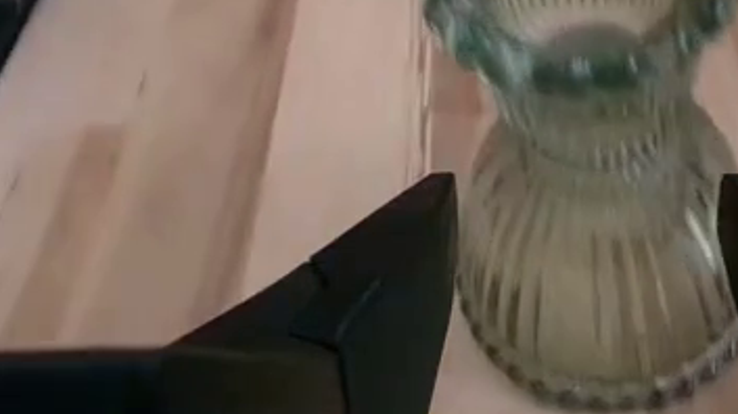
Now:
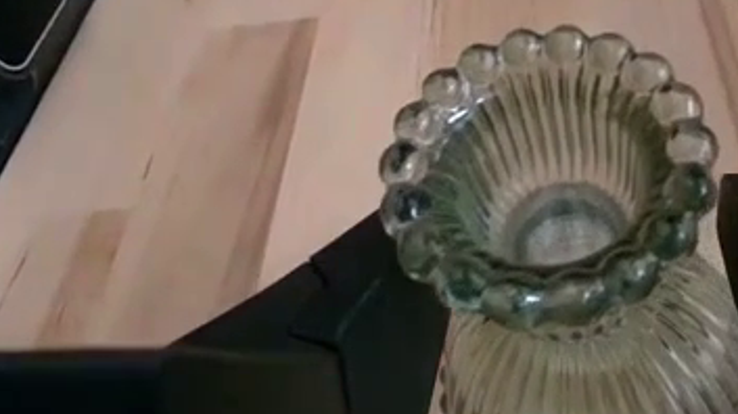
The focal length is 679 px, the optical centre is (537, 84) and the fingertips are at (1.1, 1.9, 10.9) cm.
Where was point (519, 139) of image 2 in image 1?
out of view
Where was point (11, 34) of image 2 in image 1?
out of view
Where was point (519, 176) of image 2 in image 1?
[543, 11]
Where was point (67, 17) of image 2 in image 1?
out of view
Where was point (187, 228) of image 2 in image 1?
[187, 137]
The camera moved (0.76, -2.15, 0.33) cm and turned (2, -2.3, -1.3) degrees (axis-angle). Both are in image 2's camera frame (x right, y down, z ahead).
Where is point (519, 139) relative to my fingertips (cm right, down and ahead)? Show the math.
In image 1: out of view, so can't triangulate
Depth by eye ~ 9.0 cm
Right of the camera = (x - centre x) * depth / focal length = (519 - 537) * 9.0 / 679 = -0.2 cm
Down from the camera = (y - centre y) * depth / focal length = (139 - 84) * 9.0 / 679 = 0.7 cm
From the fingertips = (right, down, depth) - fingertips = (-0.2, 0.7, 9.0) - (1.1, 1.9, 10.9) = (-1.3, -1.2, -1.9) cm
Between the fingers? maybe
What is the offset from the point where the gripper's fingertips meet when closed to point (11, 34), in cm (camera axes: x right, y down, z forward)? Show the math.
In image 1: out of view, so can't triangulate
Depth by eye ~ 22.1 cm
Right of the camera ~ -17.4 cm
Down from the camera ~ -1.7 cm
From the fingertips = (right, down, depth) - fingertips = (-17.4, -1.7, 22.1) - (1.1, 1.9, 10.9) = (-18.5, -3.6, 11.2) cm
Between the fingers? no
